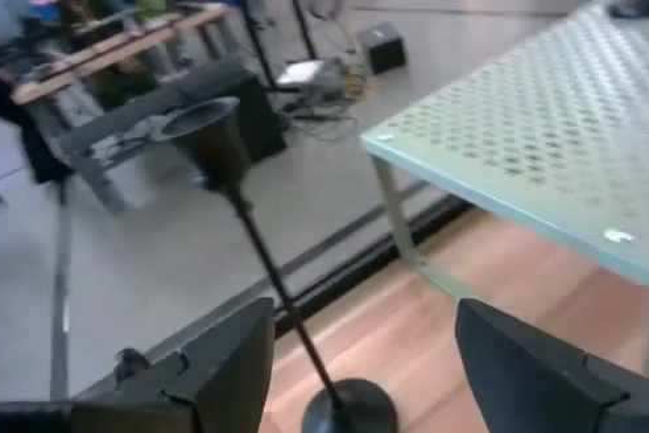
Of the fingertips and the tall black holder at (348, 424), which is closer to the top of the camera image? The fingertips
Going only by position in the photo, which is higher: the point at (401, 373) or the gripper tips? The gripper tips
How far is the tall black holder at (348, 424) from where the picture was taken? 289 millimetres
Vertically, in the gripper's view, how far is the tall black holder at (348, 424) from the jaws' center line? Down by 160 millimetres
